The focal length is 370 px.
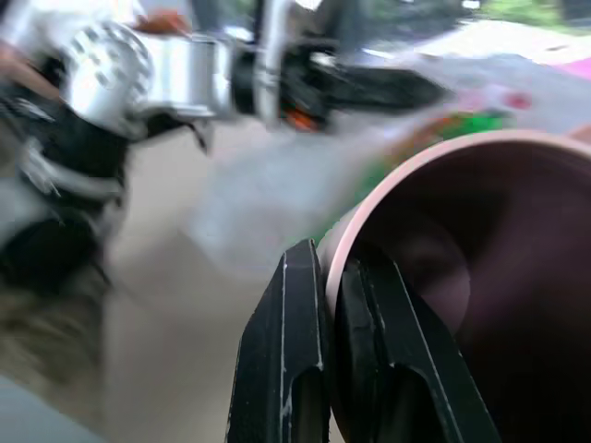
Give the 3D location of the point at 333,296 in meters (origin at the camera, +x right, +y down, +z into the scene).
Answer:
(0.008, 0.014, 0.069)

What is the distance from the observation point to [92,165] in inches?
10.70

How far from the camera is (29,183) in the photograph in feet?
0.87

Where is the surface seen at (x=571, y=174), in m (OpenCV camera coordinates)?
(0.056, -0.010, 0.073)

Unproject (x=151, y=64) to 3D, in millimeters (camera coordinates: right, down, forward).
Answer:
(-95, -108, 248)

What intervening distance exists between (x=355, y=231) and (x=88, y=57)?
256mm

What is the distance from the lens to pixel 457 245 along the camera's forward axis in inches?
5.07

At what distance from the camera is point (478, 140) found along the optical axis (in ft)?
0.22

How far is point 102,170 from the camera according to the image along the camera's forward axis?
0.914 feet

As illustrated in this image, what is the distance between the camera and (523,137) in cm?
6.6

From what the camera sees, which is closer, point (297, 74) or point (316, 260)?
point (316, 260)

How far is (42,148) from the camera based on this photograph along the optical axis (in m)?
0.26

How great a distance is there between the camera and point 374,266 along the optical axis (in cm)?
7.2

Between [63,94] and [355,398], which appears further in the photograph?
[63,94]

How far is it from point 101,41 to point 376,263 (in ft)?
0.85

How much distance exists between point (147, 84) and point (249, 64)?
2.92 inches

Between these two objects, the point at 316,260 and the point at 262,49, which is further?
the point at 262,49

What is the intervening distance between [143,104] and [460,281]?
23.4 cm

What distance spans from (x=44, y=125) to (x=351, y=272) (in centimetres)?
27.6

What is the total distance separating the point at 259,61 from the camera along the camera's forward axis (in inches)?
9.32

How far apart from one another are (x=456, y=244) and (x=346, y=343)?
0.274 feet
